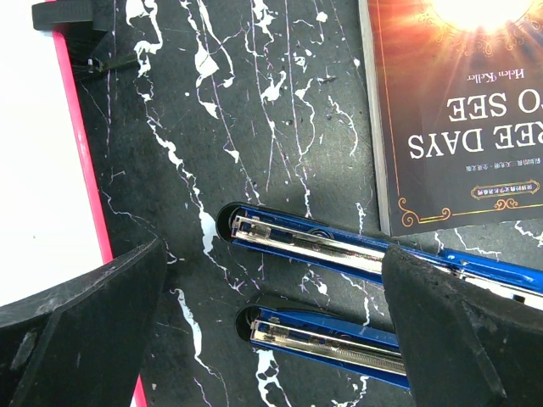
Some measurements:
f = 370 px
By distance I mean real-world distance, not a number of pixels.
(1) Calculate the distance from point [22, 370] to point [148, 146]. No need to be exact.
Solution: 8 inches
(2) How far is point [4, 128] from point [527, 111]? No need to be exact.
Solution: 11 inches
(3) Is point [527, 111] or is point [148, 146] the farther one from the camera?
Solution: point [148, 146]
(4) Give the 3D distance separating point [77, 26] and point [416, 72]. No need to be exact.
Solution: 7 inches
